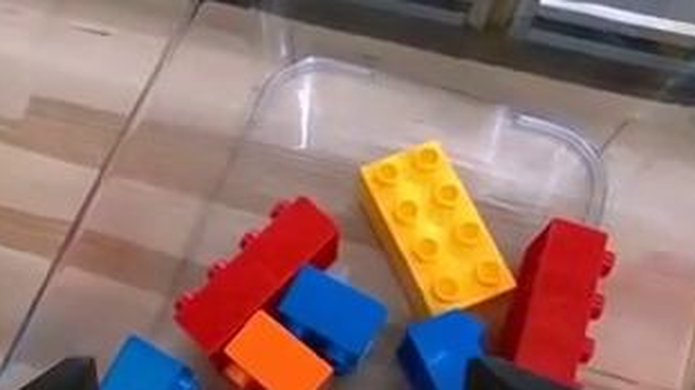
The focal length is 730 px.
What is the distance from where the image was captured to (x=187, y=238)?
296 millimetres

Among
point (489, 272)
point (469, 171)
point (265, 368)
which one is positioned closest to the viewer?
point (265, 368)

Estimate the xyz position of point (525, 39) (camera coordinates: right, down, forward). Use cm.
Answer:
(7.4, -6.6, 33.5)

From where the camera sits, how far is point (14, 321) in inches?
10.80

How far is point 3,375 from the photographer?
26.5cm

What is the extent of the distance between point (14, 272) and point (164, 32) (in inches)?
5.22

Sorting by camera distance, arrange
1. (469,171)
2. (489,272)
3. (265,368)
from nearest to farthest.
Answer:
(265,368), (489,272), (469,171)

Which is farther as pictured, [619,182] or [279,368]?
[619,182]

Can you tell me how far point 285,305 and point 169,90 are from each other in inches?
4.97

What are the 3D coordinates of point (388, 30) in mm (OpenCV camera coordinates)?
(17, -73, 342)

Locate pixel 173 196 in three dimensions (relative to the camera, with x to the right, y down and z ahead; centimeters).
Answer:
(-7.4, 0.0, 30.4)

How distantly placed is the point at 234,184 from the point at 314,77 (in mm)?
63

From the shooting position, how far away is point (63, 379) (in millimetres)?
88

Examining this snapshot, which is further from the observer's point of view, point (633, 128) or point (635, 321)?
point (633, 128)

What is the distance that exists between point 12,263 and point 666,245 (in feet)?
0.870

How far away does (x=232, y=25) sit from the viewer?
0.342 m

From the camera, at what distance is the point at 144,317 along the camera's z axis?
0.280 metres

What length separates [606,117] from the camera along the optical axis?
333mm

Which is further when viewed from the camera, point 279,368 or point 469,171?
point 469,171

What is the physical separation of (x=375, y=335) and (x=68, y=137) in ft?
0.534

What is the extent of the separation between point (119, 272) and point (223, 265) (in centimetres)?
5.6

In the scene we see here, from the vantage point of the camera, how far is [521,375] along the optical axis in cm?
10.0

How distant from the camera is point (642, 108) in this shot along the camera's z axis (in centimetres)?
33.5
